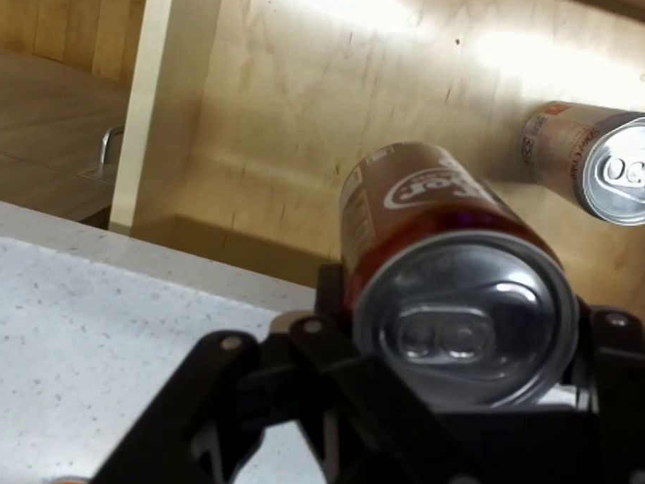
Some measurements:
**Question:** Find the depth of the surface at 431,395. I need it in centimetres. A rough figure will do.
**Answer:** 13

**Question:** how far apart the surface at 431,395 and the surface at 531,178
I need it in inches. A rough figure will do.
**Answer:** 11

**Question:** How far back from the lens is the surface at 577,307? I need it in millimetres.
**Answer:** 130

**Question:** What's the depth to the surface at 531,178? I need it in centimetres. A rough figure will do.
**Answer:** 36

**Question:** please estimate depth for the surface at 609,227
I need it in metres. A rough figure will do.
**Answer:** 0.37

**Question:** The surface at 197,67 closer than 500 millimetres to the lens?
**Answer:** yep

